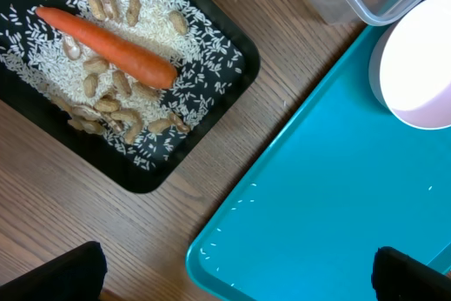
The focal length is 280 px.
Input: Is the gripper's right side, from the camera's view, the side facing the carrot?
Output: no
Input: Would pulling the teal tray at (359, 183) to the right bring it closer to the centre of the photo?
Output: no
